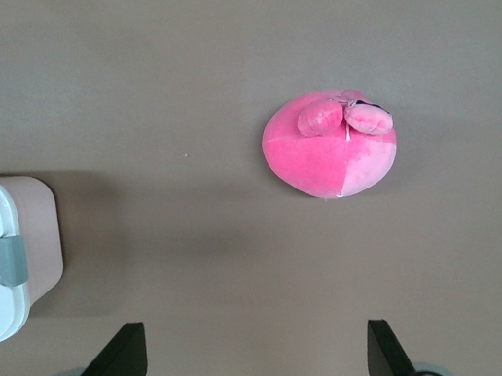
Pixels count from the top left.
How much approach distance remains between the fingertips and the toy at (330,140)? 0.298 m
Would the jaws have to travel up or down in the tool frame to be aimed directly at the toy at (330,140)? up
